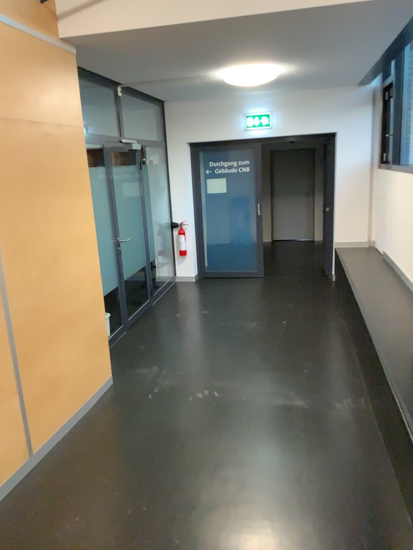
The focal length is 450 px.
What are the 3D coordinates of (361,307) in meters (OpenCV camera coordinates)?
(1.33, 0.33, 3.87)

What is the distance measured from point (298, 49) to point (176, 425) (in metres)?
2.97

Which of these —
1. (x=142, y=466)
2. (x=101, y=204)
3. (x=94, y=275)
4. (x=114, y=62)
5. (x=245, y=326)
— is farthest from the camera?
(x=245, y=326)

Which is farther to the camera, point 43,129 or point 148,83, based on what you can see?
point 148,83

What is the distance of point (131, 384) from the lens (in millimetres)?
3717

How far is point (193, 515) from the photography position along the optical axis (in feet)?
7.17

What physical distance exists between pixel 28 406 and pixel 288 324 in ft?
9.74

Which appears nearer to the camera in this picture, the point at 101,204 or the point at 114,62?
the point at 114,62

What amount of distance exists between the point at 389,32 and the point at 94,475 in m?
3.51

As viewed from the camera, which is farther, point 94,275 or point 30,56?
point 94,275

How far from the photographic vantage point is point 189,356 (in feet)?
13.8

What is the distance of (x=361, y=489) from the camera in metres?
2.34

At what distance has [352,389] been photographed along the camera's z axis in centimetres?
346

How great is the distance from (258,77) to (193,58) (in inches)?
42.7

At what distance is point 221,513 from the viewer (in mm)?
2189

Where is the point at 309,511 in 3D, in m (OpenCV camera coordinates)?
(0.50, 1.17, 2.18)

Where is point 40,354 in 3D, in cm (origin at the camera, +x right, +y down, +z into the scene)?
(-100, 52, 274)

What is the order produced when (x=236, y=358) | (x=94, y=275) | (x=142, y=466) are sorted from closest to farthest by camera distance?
(x=142, y=466) < (x=94, y=275) < (x=236, y=358)

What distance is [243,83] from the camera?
4.73 metres

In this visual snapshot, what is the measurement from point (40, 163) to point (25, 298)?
816 millimetres

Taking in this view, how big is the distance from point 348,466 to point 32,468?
1788mm

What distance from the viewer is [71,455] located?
108 inches

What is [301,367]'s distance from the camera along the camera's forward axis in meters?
3.87
